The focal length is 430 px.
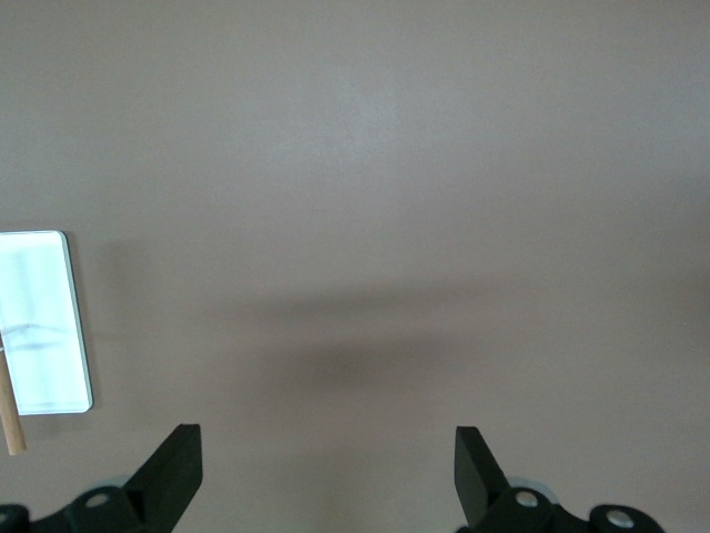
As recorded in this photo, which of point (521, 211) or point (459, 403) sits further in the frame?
point (459, 403)

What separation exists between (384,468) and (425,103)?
18.46 inches

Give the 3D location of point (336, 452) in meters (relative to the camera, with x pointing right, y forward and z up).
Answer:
(-0.029, 0.576, -0.243)

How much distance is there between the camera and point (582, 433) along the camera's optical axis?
567 millimetres

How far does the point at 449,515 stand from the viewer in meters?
0.59

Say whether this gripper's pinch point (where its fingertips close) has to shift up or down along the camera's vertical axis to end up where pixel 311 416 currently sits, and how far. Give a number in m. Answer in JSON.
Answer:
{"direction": "down", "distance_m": 0.130}

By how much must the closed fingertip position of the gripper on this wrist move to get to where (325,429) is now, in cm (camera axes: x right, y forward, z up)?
(-3.3, 40.6, -14.7)

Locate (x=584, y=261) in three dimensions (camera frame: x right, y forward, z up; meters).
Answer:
(0.278, 0.527, 0.012)

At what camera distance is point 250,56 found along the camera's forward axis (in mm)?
490

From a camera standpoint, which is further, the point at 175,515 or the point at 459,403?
the point at 459,403

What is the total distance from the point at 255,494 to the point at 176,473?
52.9cm

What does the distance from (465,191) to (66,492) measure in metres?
0.67

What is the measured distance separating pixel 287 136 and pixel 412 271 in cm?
22.0

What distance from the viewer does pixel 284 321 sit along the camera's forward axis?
1.788ft

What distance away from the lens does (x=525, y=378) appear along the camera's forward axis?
0.55m

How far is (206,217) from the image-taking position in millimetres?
523

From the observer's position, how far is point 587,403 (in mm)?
559

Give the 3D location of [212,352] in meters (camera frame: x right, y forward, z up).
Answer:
(-0.188, 0.553, -0.105)

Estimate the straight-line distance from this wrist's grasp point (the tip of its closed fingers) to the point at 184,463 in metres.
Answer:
0.05

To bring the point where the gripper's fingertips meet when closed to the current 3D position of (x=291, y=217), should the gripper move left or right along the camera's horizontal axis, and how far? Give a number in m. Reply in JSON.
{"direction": "left", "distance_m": 0.071}

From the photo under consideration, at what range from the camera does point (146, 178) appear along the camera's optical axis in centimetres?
51.6

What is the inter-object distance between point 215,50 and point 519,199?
1.296 feet

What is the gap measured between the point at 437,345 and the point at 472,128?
0.27 meters

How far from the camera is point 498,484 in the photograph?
0.375ft

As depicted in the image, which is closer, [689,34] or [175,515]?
[175,515]
